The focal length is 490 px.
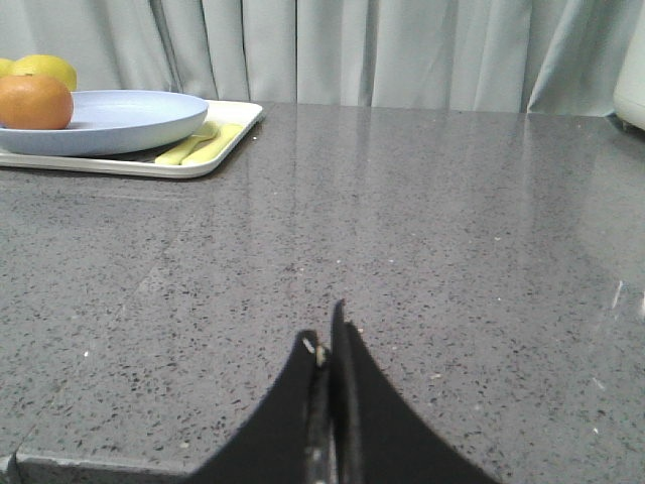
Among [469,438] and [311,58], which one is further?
[311,58]

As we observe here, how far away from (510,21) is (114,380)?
2.132ft

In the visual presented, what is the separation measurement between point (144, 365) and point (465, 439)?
143 millimetres

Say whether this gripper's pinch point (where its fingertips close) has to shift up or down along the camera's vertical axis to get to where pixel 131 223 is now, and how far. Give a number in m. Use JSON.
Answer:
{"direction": "up", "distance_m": 0.037}

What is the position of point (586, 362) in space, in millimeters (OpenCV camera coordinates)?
(128, 64, 241)

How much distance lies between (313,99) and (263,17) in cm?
13.2

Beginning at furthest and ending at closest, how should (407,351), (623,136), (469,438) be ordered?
(623,136) > (407,351) > (469,438)

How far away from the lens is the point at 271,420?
76mm

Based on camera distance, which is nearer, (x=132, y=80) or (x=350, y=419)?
(x=350, y=419)

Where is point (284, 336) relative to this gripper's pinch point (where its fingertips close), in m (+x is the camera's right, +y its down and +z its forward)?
(-0.021, 0.021, 0.134)

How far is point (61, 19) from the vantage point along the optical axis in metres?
0.720

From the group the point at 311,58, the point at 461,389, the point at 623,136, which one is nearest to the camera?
the point at 461,389

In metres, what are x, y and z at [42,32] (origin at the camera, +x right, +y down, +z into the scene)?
(-0.405, -0.289, 0.732)

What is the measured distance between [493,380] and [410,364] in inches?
1.47

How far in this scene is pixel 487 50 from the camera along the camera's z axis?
674 mm

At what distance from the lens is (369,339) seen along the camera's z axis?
25.1cm

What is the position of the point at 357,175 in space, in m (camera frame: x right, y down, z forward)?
(0.036, -0.051, 0.467)

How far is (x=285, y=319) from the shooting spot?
10.36 inches

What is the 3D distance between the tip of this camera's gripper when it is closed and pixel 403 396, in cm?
11.3

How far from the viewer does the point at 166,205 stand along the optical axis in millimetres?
389

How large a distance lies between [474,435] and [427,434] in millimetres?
146

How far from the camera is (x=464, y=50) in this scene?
0.696 metres

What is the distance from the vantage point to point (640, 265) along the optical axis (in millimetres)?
328

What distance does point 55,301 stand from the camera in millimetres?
271

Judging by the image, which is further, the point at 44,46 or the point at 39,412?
the point at 44,46

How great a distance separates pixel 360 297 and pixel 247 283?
0.067 meters

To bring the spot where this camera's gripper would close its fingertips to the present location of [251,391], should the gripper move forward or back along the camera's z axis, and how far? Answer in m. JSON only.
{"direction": "forward", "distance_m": 0.100}
